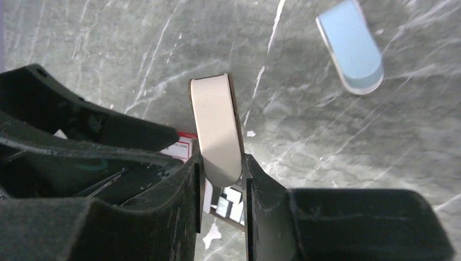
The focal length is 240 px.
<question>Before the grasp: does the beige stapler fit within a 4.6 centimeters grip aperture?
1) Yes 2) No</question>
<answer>1) Yes</answer>
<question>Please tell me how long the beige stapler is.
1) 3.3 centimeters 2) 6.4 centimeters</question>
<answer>2) 6.4 centimeters</answer>
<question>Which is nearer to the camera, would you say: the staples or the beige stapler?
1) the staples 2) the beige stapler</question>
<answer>2) the beige stapler</answer>
